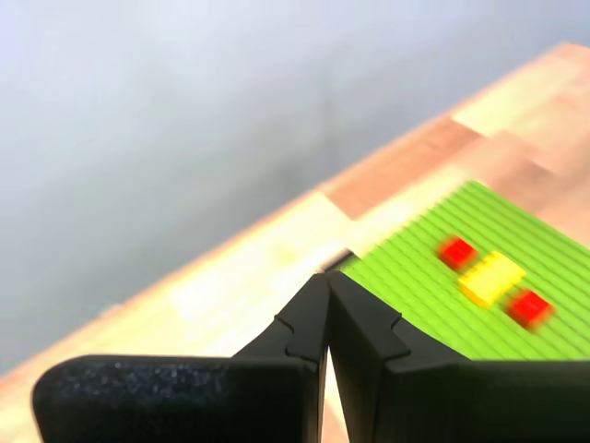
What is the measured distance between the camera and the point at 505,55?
62.12 inches

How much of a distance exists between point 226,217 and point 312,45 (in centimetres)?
59.5

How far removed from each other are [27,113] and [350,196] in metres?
0.696

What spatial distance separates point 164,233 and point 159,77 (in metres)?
0.468

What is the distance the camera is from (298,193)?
1357 millimetres

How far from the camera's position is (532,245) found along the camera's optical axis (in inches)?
17.76

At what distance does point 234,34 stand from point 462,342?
0.846 meters

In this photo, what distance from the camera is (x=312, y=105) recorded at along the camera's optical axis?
1160mm

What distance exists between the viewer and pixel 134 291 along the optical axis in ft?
3.857

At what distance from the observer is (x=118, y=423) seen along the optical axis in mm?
36

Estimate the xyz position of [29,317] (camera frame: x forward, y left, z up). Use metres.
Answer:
(1.018, 0.745, -0.273)

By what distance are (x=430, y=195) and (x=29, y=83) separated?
2.604 ft

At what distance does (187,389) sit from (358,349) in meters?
0.046

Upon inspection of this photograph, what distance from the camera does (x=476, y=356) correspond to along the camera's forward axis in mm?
377

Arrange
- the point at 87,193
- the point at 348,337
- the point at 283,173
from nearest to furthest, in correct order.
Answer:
the point at 348,337 < the point at 87,193 < the point at 283,173

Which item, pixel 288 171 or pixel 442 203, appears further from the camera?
pixel 288 171

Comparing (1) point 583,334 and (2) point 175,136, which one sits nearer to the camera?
(1) point 583,334

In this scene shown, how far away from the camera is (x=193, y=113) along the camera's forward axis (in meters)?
0.954

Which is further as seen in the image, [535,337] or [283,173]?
[283,173]

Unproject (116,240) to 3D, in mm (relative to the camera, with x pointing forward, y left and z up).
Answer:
(1039, 506, -57)

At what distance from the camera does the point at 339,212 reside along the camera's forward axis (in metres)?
0.541

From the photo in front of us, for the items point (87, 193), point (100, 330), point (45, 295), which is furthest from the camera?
point (45, 295)

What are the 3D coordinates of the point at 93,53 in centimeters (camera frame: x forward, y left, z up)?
(75.5, 41.9, 35.1)
